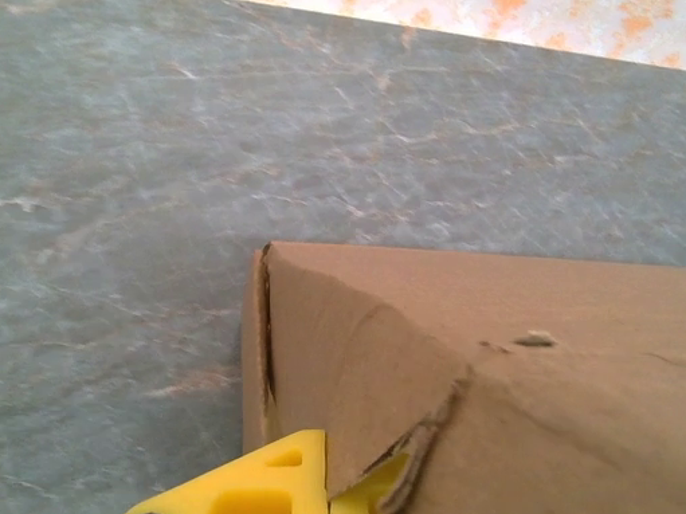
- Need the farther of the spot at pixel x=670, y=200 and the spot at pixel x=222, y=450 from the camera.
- The spot at pixel x=670, y=200
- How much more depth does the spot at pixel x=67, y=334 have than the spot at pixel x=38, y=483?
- 3.4 cm
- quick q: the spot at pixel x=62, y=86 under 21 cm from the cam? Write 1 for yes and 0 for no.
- 0
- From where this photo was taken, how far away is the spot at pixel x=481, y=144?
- 37.1 cm
